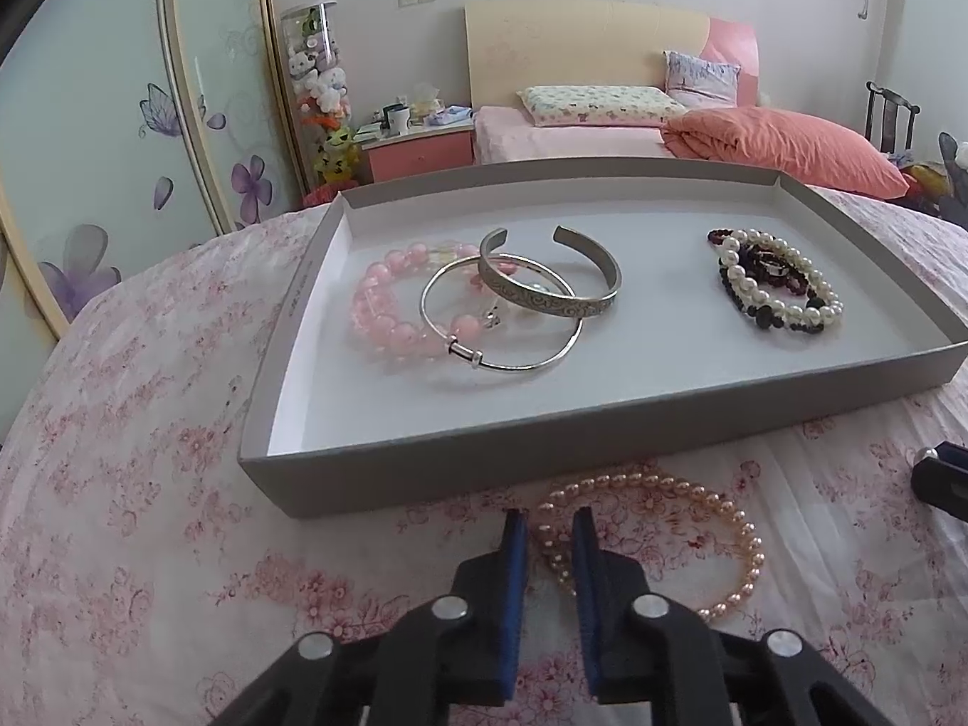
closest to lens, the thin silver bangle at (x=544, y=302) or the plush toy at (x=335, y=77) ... thin silver bangle
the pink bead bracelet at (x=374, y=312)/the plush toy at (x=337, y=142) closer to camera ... pink bead bracelet
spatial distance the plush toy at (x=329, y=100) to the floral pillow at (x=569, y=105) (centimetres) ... 102
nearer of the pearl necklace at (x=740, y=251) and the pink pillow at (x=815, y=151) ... pearl necklace
